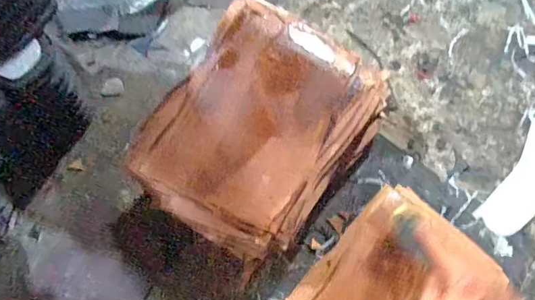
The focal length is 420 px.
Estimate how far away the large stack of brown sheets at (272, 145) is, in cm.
53.2
